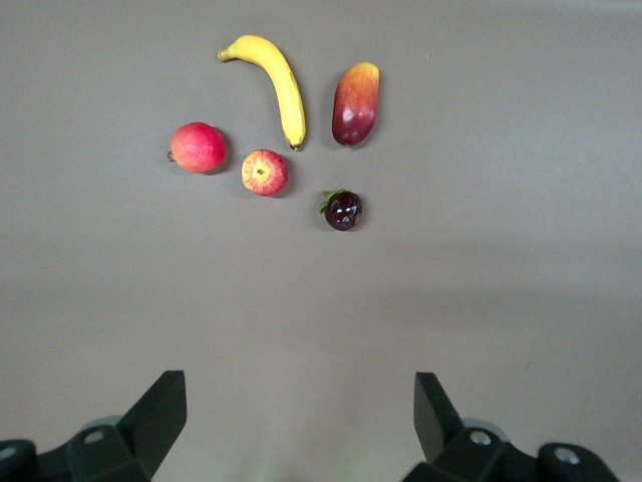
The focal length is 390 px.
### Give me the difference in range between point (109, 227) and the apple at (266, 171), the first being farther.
0.09m

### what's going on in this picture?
a handful of fruits, including a banana and some reddish round ones, are lying on a plain grey surface with black gripper fingers at the bottom edge.

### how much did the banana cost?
can't tell from the photo

